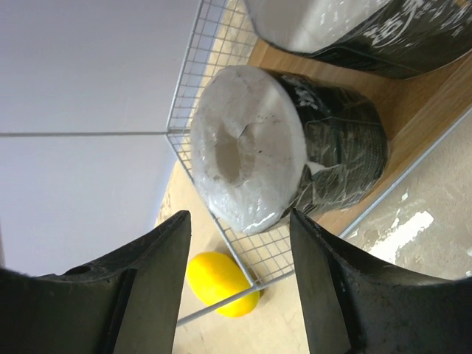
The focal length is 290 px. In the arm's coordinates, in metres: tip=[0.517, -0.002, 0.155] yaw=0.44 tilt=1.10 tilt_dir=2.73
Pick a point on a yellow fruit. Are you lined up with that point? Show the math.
Yellow fruit: at (215, 278)
Where the gripper would land if it went straight down: (267, 210)
Offset right in the image: about -0.166 m
Offset up in the image: about -0.126 m
Image right, in the arm's axes = (cos(yaw), sin(yaw)) = (cos(0.44), sin(0.44)) = (0.905, 0.426)
Image up, in the arm's axes = (-sin(yaw), cos(yaw)) = (-0.426, 0.905)
Move = offset right * image right + offset up * image up = -0.166 * (0.905, 0.426) + (-0.126) * (-0.426, 0.905) = (-0.097, -0.185) m
New position = tip + move = (0.517, -0.002) + (-0.097, -0.185) = (0.420, -0.187) m
Length of the move = sqrt((-0.097)^2 + (-0.185)^2) = 0.209 m
Lined up (within 0.02 m)? 0.209 >= 0.02, so no
